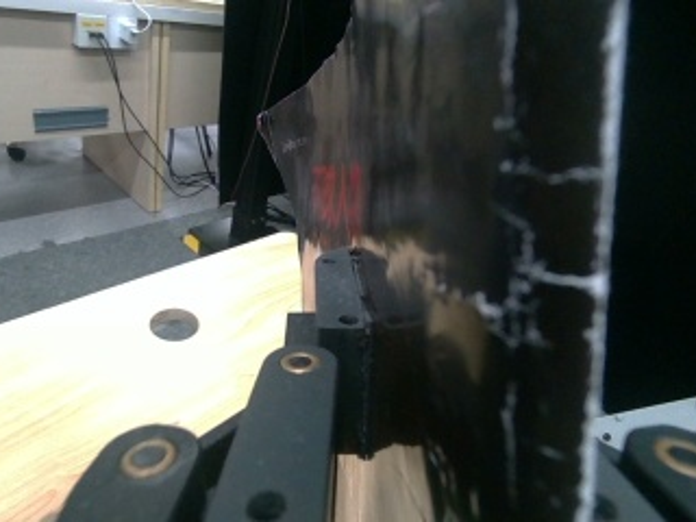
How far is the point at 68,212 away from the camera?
164.3 centimetres

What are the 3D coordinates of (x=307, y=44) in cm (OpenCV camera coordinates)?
(-12.5, -66.0, 142.9)

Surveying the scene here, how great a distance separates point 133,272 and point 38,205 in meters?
0.530

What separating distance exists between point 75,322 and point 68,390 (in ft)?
0.275

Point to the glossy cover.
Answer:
(462, 218)

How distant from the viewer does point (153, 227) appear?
1.702 metres

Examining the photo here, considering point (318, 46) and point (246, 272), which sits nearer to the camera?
point (246, 272)

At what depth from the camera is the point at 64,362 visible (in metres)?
0.402

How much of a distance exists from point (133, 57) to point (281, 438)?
1.636 meters

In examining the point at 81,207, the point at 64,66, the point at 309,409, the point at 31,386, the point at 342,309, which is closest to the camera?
the point at 309,409

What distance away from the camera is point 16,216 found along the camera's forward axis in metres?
1.550

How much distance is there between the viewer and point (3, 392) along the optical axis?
36.3cm

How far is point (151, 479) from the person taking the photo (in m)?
0.054

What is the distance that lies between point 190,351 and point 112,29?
1243mm

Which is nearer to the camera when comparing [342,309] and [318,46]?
[342,309]

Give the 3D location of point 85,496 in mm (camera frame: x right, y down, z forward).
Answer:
(-30, 27, 51)

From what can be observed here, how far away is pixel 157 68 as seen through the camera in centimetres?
147.6

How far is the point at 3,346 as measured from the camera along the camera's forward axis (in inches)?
15.65
